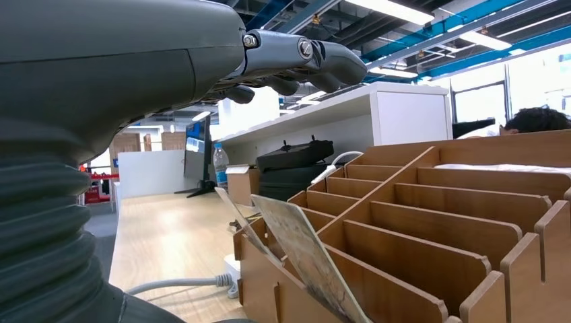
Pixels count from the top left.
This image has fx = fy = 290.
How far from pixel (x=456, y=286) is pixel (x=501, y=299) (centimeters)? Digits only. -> 2.1
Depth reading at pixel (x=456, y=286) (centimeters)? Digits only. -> 12.4
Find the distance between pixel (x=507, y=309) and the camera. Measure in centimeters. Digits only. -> 10.5
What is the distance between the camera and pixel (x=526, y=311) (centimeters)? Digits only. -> 11.0
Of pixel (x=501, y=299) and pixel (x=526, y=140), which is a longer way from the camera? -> pixel (x=526, y=140)
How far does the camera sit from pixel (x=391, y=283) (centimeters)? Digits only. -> 12.3
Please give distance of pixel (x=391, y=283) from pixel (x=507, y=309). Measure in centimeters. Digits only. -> 4.0
